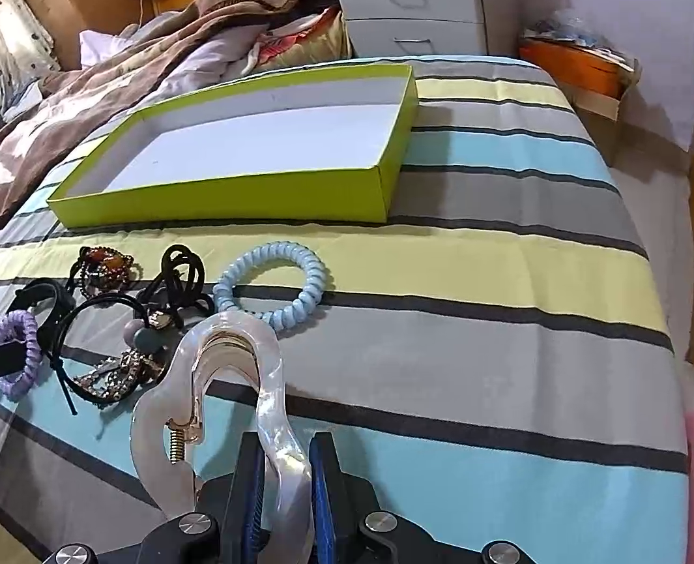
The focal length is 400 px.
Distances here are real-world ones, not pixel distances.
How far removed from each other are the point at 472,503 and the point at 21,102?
9.578 feet

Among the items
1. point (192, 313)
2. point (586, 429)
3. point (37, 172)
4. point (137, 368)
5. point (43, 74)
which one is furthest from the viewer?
point (43, 74)

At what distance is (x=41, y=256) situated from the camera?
0.27 m

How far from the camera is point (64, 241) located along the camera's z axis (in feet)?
0.89

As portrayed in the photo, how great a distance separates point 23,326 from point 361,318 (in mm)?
199

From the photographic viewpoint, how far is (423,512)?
0.363 ft

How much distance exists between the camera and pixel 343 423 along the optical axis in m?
0.14

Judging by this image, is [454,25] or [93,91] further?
[93,91]

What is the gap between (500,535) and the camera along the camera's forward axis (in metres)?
0.10

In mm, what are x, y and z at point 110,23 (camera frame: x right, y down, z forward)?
(-1176, -1492, 1578)

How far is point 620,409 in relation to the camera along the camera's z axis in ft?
0.39

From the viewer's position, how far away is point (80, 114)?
82.0 cm

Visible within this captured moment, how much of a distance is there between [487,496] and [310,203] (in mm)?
156

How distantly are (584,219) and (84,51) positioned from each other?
7.669 feet

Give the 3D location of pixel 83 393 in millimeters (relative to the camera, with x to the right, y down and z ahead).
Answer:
(-120, 48, 150)

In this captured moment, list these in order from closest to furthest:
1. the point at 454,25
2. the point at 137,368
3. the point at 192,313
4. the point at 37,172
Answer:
the point at 137,368 → the point at 192,313 → the point at 37,172 → the point at 454,25

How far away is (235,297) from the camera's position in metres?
0.19

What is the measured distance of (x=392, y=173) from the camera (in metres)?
0.21

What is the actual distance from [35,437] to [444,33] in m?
1.06

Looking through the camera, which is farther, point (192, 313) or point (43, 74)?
point (43, 74)

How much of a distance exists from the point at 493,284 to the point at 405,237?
4.9 cm

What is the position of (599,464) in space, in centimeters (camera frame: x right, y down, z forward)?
(9.1, 5.7, 10.8)

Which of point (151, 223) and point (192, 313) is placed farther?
point (151, 223)
